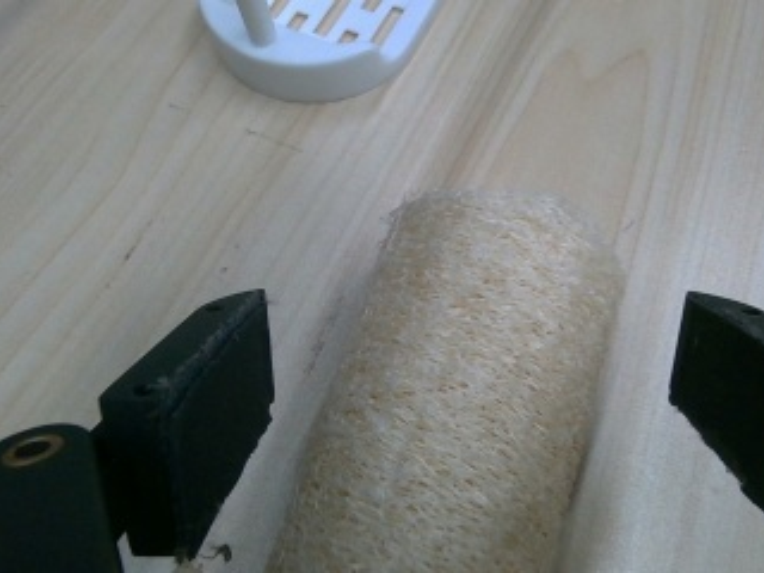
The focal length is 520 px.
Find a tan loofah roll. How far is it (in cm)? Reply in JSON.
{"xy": [471, 383], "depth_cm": 8.0}
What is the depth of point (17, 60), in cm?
16.1
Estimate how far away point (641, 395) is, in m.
0.128
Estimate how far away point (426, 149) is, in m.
0.152
